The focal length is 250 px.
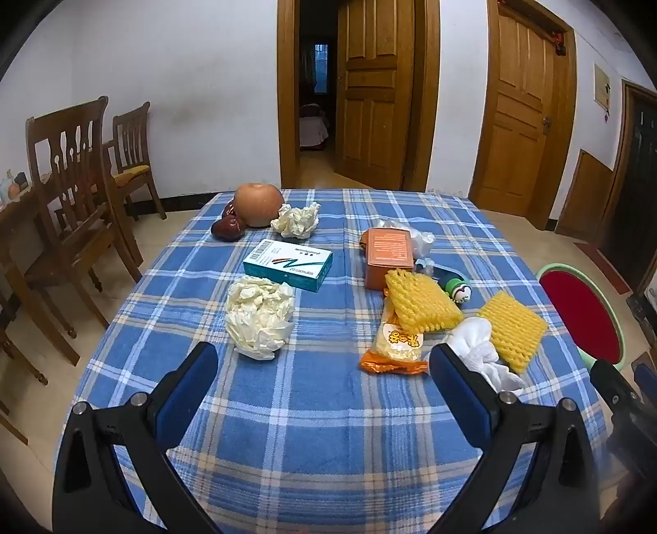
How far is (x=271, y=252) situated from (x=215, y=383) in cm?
15.7

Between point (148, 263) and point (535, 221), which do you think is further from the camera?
point (535, 221)

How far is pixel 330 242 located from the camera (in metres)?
0.332

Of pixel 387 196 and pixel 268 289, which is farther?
pixel 387 196

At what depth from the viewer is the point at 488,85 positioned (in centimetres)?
105.1

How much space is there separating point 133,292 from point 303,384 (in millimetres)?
246

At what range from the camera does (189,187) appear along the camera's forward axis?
1610mm

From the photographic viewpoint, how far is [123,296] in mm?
1047

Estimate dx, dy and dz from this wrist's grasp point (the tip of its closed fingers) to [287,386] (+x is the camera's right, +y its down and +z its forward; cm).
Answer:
(-2.9, 5.3, 4.7)

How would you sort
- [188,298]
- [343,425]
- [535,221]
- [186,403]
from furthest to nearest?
[535,221] → [188,298] → [343,425] → [186,403]

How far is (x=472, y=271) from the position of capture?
0.939 feet

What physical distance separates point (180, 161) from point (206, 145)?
10.14 inches

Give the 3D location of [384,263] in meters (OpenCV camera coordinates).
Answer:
(0.055, -0.008, 0.230)

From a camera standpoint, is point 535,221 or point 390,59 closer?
point 390,59

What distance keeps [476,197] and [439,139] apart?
1.789ft

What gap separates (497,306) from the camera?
214 mm

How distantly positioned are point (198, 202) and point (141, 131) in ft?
2.420

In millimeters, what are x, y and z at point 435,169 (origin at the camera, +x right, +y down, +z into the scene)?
(740, -688, 1480)

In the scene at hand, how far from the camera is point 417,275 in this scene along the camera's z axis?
22.7 cm

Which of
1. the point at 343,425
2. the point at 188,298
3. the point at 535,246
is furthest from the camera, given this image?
the point at 535,246

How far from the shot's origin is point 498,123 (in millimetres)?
1349

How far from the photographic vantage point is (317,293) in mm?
258

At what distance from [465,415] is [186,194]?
202.8 centimetres

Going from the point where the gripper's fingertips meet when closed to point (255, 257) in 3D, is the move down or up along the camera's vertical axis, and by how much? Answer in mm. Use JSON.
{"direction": "up", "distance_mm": 51}

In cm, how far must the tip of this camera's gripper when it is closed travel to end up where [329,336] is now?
8.9

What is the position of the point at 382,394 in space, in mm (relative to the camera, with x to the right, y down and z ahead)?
(43, 92, 171)

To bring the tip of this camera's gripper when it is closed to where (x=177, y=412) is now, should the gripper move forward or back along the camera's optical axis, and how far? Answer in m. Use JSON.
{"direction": "back", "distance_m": 0.065}
